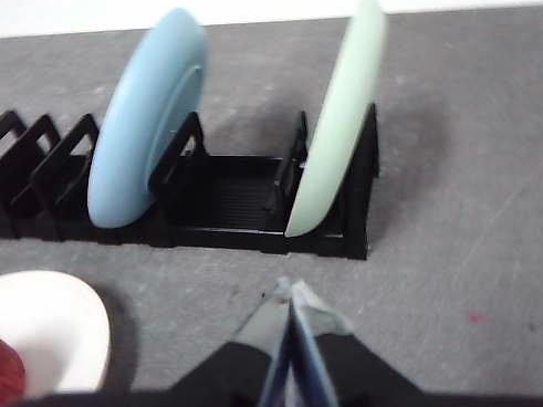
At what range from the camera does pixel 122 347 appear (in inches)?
15.55

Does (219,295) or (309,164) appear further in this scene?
(219,295)

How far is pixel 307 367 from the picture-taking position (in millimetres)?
98

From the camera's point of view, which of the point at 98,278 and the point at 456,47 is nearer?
the point at 98,278

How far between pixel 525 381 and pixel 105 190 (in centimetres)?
31.4

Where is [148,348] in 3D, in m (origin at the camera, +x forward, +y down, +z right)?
(0.389, 0.112, -0.094)

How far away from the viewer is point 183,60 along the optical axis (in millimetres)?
381

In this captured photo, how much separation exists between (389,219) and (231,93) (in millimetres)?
304

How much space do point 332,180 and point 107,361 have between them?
0.682 ft

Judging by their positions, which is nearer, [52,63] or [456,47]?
[456,47]

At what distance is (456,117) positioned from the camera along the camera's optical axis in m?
0.522

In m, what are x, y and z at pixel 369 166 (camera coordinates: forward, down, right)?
(0.427, -0.032, 0.085)

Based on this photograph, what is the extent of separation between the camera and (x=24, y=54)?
2.796ft

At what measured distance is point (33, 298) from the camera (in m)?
0.430

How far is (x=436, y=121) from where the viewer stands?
0.526 meters

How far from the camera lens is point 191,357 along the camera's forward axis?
37.6cm

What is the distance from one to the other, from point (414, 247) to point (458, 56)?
0.315m

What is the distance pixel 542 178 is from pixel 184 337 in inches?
13.23

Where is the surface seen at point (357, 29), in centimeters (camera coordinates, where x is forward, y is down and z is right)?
(30.9, -10.9, 5.4)

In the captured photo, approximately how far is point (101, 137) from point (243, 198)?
0.171m

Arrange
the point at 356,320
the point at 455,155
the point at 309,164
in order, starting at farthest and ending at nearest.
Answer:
the point at 455,155 > the point at 356,320 > the point at 309,164

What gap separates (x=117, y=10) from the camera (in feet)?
2.724

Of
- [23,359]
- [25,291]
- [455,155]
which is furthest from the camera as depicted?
[455,155]
